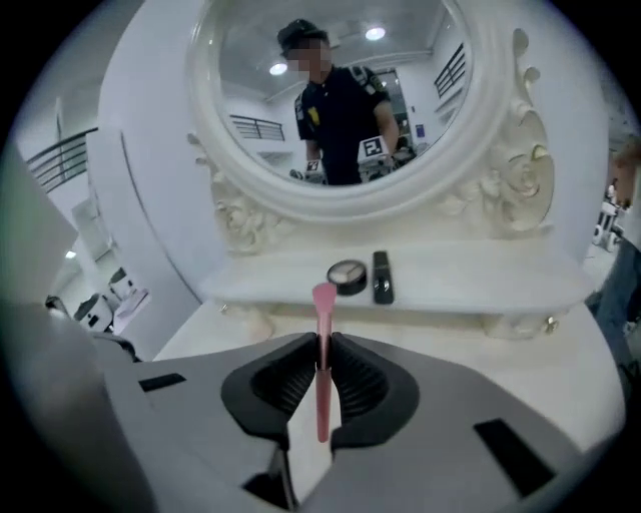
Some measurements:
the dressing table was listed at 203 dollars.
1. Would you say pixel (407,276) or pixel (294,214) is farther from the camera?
pixel (294,214)
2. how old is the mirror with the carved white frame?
can't tell from the photo
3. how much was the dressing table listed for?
it was listed at 203 dollars.
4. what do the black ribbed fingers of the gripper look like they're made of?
rubber or soft plastic
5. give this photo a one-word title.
vanity
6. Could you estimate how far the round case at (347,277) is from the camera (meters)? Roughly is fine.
0.17
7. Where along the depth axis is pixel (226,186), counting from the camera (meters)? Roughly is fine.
0.26
